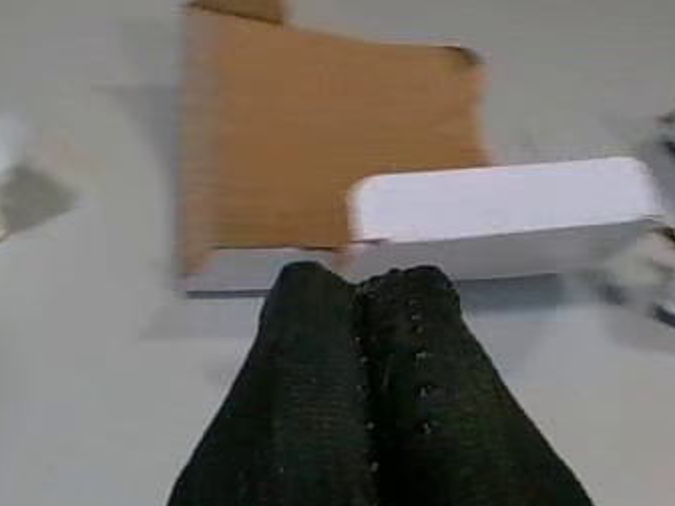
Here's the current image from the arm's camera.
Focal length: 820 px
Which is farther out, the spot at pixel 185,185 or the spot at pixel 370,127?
spot at pixel 370,127

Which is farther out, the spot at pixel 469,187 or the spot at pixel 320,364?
spot at pixel 469,187

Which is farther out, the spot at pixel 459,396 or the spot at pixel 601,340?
spot at pixel 601,340

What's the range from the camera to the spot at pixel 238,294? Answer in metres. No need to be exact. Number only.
0.28

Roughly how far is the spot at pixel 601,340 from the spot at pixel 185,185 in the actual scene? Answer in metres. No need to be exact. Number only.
0.16

